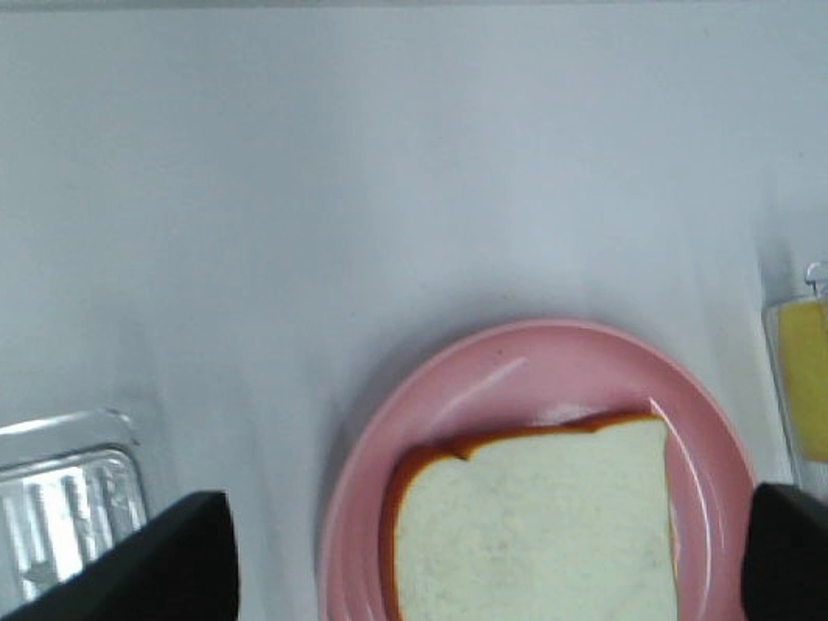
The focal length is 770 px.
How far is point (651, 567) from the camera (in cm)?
33.9
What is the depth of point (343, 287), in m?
0.326
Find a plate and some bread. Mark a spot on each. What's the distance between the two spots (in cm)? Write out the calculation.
Plate: at (534, 372), depth ≈ 34.7 cm
Bread: at (528, 571), depth ≈ 32.3 cm
Offset across the image ≈ 8.2 cm
Depth offset = 34.7 - 32.3 = 2.4 cm
Distance = sqrt(offset across the image^2 + depth offset^2) = sqrt(8.2^2 + 2.4^2) = 8.5 cm
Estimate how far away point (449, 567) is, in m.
0.312
